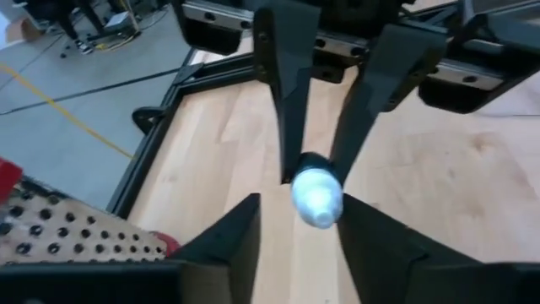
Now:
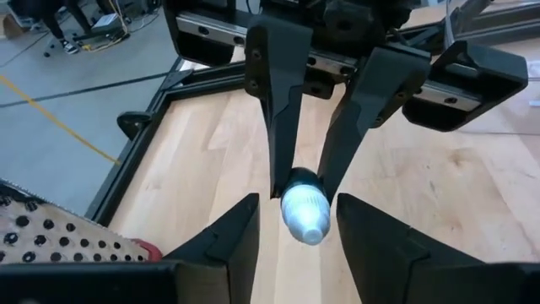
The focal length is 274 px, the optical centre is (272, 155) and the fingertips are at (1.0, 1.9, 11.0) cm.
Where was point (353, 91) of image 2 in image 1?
[365, 72]
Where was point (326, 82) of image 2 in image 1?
[337, 65]
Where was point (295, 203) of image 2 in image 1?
[305, 187]
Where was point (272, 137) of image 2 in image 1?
[281, 122]
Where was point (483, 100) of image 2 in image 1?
[505, 77]
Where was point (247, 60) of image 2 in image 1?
[255, 46]
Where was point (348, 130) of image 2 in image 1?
[360, 113]
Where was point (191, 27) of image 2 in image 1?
[197, 13]
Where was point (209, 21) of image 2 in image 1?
[215, 6]
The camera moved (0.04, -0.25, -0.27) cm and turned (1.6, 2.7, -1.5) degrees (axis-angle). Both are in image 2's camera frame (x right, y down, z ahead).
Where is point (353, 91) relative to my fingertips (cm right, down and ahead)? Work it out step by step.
Match in image 1: (365, 72)
Lens distortion: small
Corrected for the turn = (365, 72) rotated by (-1.6, -2.7, 1.5) degrees = (352, 84)
Parallax in y = 84 − 91 = -7 px, too small to triangulate
Estimated depth ≈ 12.7 cm
Right of the camera = (x − centre x) × depth ÷ focal length = (353 − 272) × 12.7 ÷ 274 = 3.8 cm
Down from the camera = (y − centre y) × depth ÷ focal length = (91 − 155) × 12.7 ÷ 274 = -3.0 cm
Offset = (right, down, depth) − fingertips = (3.8, -3.0, 12.7) − (1.0, 1.9, 11.0) = (2.8, -4.9, 1.7) cm
Would the fingertips close on that exact spot? no
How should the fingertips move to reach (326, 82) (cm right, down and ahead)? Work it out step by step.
Match in image 1: (337, 65)
Lens distortion: small
Corrected for the turn = (337, 65) rotated by (-1.6, -2.7, 1.5) degrees = (325, 76)
Parallax in y = 76 − 82 = -6 px, too small to triangulate
Estimated depth ≈ 16.3 cm
Right of the camera = (x − centre x) × depth ÷ focal length = (326 − 272) × 16.3 ÷ 274 = 3.2 cm
Down from the camera = (y − centre y) × depth ÷ focal length = (82 − 155) × 16.3 ÷ 274 = -4.3 cm
Offset = (right, down, depth) − fingertips = (3.2, -4.3, 16.3) − (1.0, 1.9, 11.0) = (2.2, -6.2, 5.3) cm
Would the fingertips close on that exact spot? no
